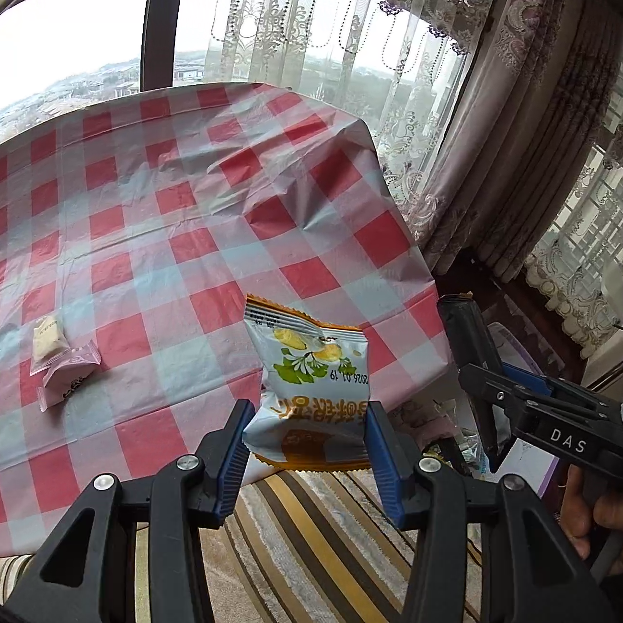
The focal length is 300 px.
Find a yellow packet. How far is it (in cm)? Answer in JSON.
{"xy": [308, 422], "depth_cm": 10.2}
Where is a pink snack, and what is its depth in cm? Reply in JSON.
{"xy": [66, 373], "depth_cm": 20.5}
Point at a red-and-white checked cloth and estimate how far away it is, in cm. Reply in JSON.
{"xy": [135, 217], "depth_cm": 35.4}
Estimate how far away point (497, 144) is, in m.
0.713
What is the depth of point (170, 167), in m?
0.390
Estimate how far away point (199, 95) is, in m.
0.397
